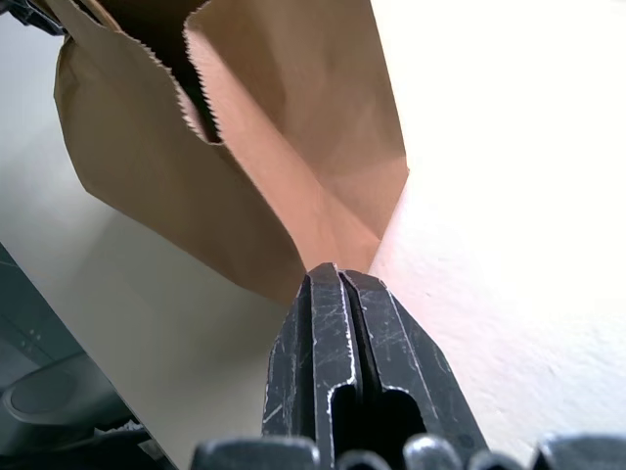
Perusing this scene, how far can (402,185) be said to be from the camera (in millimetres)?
177

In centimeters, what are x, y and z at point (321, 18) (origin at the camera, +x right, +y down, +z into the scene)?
(0.4, -6.6, 11.8)

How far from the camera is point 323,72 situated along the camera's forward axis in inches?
5.33

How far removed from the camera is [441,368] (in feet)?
0.205

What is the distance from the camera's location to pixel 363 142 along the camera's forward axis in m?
0.164

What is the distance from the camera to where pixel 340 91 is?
14.5cm

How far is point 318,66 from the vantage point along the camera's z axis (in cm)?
13.2

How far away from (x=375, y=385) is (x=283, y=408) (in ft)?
0.047

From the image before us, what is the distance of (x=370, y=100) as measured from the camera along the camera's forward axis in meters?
0.153

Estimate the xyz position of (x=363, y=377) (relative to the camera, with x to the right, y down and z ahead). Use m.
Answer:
(0.009, 0.023, 0.061)

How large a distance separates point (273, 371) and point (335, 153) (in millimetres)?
111

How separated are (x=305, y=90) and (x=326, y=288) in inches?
3.39

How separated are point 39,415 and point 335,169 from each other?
36.9 cm

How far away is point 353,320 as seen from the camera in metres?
0.071

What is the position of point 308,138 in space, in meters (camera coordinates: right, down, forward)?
(0.000, -0.036, 0.146)

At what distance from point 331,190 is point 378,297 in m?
0.088

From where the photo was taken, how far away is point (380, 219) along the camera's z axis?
0.174 metres
